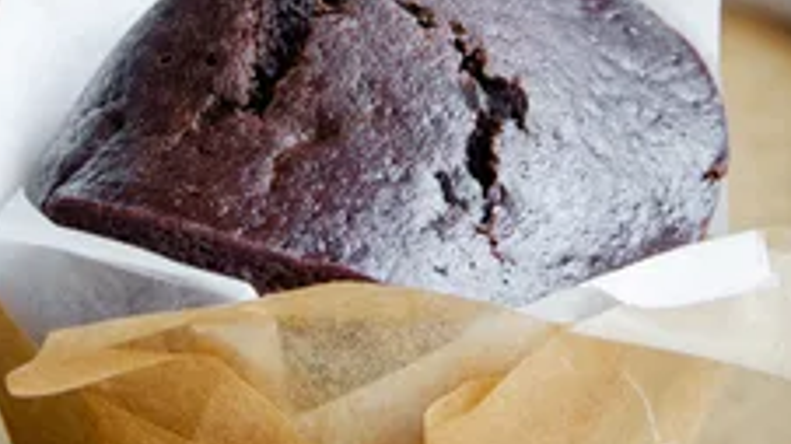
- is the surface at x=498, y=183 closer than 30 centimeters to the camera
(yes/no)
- no
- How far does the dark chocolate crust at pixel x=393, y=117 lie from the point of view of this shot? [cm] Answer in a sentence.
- The camera sees the dark chocolate crust at pixel x=393, y=117 at a depth of 48.0 centimeters.
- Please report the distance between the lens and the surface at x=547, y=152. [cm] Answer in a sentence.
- The surface at x=547, y=152 is at a depth of 48.1 centimeters.
